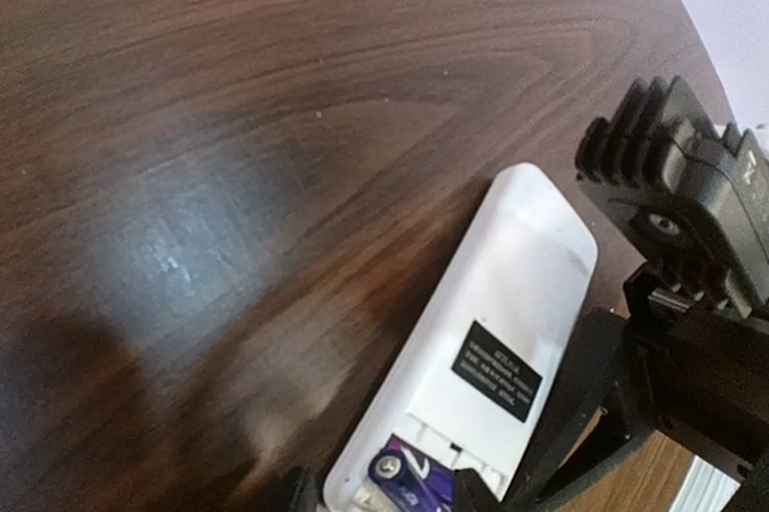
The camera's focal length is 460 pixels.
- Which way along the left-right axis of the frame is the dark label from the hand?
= right
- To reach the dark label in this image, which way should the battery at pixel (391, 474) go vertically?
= up
